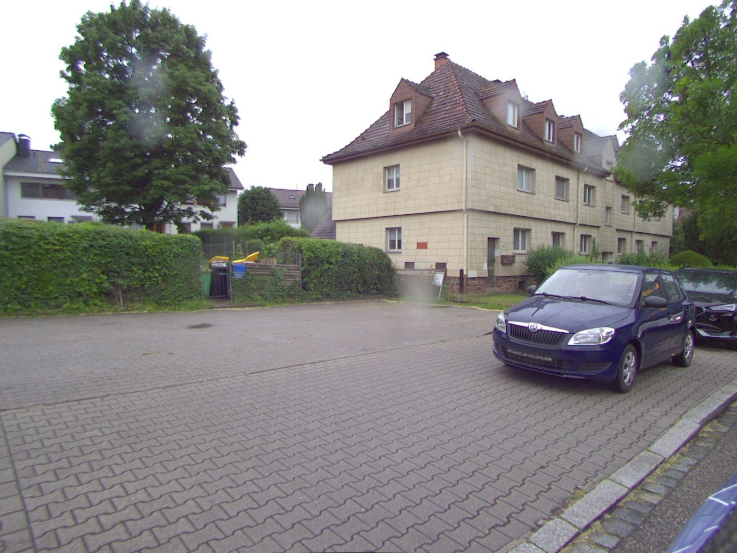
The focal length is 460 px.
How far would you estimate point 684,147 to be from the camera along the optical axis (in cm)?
1303

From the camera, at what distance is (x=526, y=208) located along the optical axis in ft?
66.2

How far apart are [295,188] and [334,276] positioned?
49253mm

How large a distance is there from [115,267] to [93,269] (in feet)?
1.60

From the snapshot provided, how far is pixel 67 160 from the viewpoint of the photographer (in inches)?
1022

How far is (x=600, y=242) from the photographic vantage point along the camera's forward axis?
2675cm

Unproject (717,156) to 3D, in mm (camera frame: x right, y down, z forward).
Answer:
(8916, -2948, 11906)

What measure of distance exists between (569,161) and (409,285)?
1141 centimetres

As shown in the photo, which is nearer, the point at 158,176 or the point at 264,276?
the point at 264,276

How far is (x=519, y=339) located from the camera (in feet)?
18.6

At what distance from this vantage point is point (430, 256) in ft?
62.1

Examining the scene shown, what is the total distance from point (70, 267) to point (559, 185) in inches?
826

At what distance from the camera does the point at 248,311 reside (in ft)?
39.5

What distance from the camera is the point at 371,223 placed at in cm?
2137

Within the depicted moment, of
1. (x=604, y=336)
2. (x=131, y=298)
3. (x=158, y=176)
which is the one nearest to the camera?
(x=604, y=336)

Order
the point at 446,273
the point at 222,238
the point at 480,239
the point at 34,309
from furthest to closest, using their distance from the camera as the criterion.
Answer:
the point at 222,238 → the point at 480,239 → the point at 446,273 → the point at 34,309

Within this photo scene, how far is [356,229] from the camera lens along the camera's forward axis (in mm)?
22139

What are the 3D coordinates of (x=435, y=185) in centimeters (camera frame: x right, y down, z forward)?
(267, -355, 1848)

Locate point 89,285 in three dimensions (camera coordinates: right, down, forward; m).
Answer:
(-6.78, 0.22, 10.94)

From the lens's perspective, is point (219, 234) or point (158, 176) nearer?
point (158, 176)

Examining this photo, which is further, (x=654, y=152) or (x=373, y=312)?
(x=654, y=152)

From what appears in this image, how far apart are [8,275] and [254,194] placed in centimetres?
4353

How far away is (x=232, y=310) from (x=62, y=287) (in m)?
3.96
